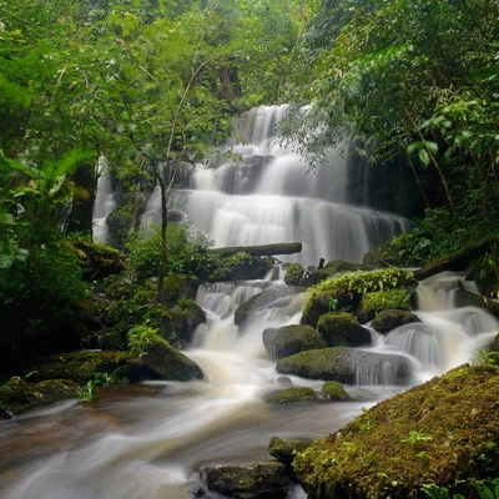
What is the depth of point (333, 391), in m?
5.871
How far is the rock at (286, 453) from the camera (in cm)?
344.3
